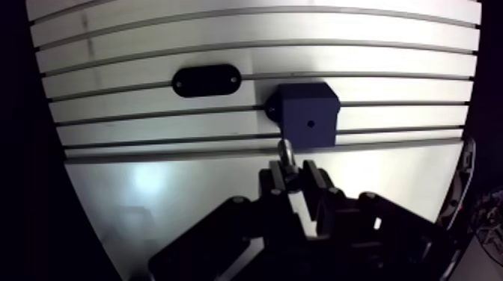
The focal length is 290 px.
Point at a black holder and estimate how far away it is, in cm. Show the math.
Location: (206, 81)
Opposite edges: (170, 83), (241, 78)
Span in pixels = sqrt((241 - 170)^2 + (83 - 78)^2) = 71 px
Physical span: about 10.5 cm
Depth = focal length * physical span / span in pixels = 290 * 10.5 / 71 = 42.9 cm
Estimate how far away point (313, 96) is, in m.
0.370
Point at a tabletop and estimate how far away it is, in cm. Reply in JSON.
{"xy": [150, 179], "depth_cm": 50.1}
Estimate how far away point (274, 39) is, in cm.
39.2
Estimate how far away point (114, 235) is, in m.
0.579
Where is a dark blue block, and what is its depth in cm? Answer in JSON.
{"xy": [307, 123], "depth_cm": 37.7}
